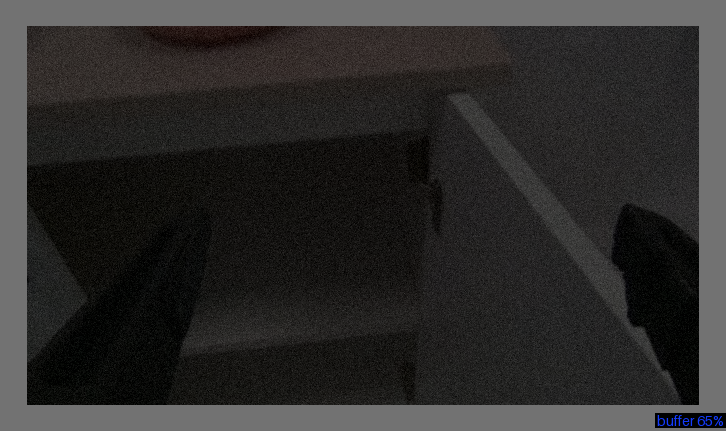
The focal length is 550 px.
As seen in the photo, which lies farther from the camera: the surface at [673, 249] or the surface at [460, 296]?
surface at [460, 296]
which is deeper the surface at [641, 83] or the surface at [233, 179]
surface at [641, 83]
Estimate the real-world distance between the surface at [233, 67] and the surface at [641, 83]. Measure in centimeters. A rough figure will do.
101
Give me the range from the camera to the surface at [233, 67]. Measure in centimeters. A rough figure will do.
42
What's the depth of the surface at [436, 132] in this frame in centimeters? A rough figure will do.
46
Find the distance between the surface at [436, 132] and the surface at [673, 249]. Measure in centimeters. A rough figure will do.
36
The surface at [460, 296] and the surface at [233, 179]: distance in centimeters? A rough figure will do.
49
